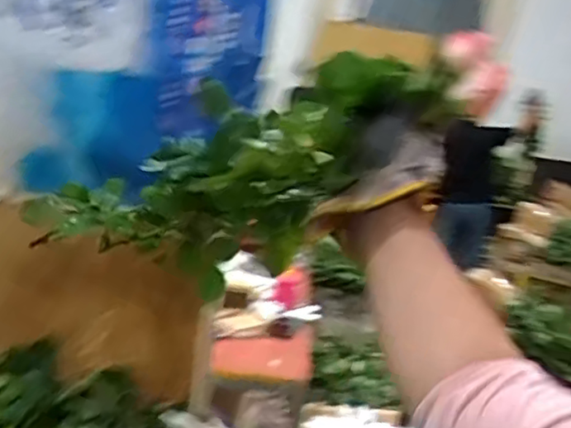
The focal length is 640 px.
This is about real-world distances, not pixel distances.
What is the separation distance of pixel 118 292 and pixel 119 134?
0.847ft

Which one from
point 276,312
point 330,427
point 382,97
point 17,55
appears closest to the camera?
point 382,97

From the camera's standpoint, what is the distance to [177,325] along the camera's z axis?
1042mm

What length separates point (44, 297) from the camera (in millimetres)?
1062

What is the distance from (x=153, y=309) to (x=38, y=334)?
0.658 ft

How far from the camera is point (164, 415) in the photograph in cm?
106.0

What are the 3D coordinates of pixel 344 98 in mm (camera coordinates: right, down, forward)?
(57, -112, 615)

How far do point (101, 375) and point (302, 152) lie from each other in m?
0.624

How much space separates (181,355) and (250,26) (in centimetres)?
53.9

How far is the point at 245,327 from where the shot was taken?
171.2cm

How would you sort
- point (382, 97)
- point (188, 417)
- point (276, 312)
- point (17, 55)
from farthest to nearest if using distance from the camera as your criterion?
1. point (276, 312)
2. point (188, 417)
3. point (17, 55)
4. point (382, 97)

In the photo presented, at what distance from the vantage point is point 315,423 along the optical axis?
2.201 meters

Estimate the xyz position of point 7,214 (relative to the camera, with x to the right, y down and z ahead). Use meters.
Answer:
(-0.432, 0.001, 1.014)

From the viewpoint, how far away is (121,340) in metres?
1.075

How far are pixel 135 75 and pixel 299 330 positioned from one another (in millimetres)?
970

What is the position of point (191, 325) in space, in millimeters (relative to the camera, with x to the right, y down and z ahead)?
(-152, 180, 1039)

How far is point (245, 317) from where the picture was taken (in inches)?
67.89

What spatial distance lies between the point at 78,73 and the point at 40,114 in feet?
0.281

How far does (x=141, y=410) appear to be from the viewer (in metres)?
1.071

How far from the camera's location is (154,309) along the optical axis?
3.449 feet

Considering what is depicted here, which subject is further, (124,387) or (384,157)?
(124,387)

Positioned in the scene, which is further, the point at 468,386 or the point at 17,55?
the point at 17,55

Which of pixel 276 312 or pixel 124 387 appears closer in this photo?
pixel 124 387
